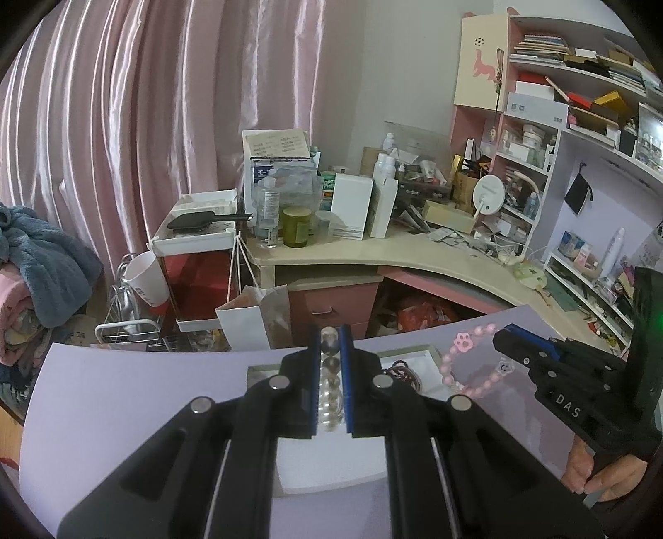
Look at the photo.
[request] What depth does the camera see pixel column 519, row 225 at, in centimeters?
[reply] 83.9
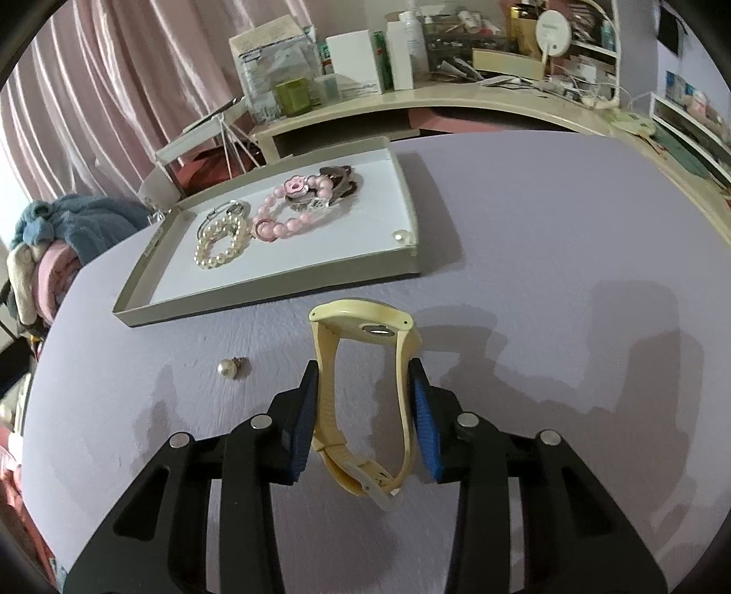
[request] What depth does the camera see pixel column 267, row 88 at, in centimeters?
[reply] 50.6
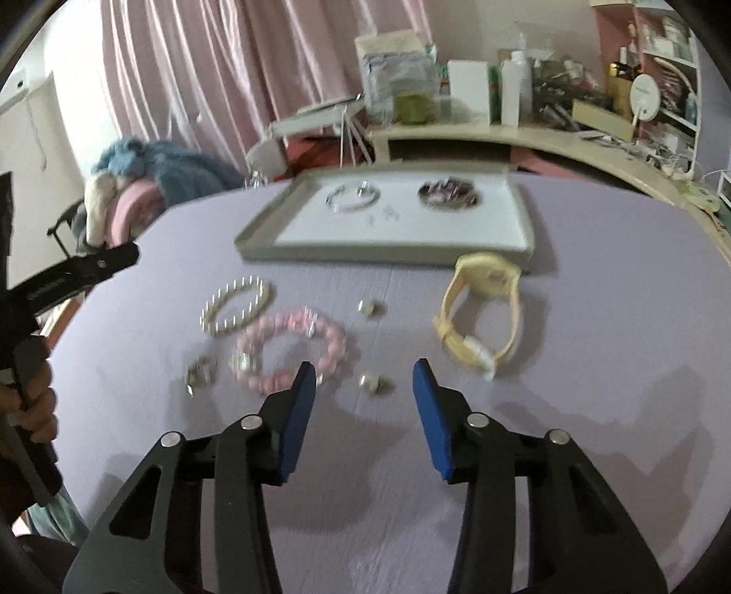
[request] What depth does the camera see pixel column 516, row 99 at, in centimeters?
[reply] 53.0
